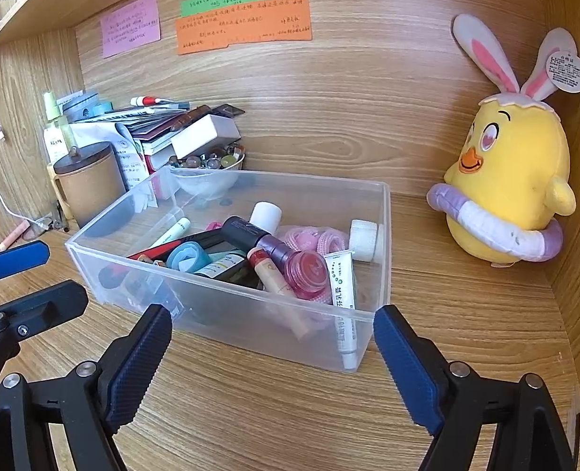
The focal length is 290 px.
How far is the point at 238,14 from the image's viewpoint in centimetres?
30.6

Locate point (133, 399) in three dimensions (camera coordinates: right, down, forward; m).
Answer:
(-0.045, 0.049, 0.067)

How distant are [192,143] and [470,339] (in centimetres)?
38.7

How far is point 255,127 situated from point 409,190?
0.240 m

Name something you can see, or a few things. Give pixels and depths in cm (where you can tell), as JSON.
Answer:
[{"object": "clear plastic box", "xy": [230, 293]}, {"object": "blue tape roll", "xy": [188, 256], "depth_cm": 25.2}]

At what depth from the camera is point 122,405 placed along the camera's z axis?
60 mm

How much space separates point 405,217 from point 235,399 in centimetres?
28.6

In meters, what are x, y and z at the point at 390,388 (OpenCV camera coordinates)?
(0.072, 0.107, 0.175)

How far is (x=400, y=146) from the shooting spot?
1.172 feet

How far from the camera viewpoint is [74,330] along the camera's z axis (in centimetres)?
21.4

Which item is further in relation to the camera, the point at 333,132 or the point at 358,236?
the point at 333,132

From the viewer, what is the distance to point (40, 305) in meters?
0.090

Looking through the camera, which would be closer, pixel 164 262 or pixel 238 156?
pixel 164 262

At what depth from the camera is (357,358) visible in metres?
0.174

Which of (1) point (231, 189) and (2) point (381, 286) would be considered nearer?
(2) point (381, 286)

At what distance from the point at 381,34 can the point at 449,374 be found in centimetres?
36.0

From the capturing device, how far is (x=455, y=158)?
0.339 m

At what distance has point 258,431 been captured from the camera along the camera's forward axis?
6.13 inches
